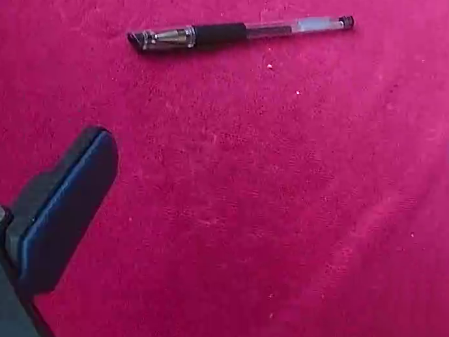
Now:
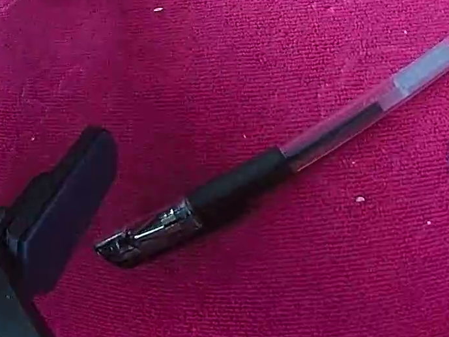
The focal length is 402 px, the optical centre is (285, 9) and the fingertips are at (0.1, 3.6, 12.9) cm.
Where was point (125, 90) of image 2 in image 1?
out of view
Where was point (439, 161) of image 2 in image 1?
[308, 69]
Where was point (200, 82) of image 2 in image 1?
out of view
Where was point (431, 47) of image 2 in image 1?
[320, 17]
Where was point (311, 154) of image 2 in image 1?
[256, 33]
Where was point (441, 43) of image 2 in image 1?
[325, 17]
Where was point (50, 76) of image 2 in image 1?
out of view
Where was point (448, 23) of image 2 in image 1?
[331, 11]
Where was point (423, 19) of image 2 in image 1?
[320, 4]
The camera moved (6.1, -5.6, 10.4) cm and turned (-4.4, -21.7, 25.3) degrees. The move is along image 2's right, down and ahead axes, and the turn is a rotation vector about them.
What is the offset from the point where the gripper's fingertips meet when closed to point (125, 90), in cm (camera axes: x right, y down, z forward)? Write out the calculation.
Match in image 1: out of view, so can't triangulate
Depth ≈ 13.0 cm
Right of the camera ≈ -5.6 cm
Down from the camera ≈ 2.8 cm
From the fingertips = (right, down, depth) - fingertips = (-5.6, 2.8, 13.0) - (0.1, 3.6, 12.9) = (-5.7, -0.8, 0.1) cm
Would closing now pinch that exact spot? no
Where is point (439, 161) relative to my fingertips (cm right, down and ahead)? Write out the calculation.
Match in image 1: (308, 69)
Lens distortion: too large to triangulate
Depth ≈ 10.9 cm
Right of the camera ≈ 4.7 cm
Down from the camera ≈ 4.6 cm
From the fingertips = (right, down, depth) - fingertips = (4.7, 4.6, 10.9) - (0.1, 3.6, 12.9) = (4.6, 1.0, -2.0) cm
Would closing now pinch that exact spot? maybe
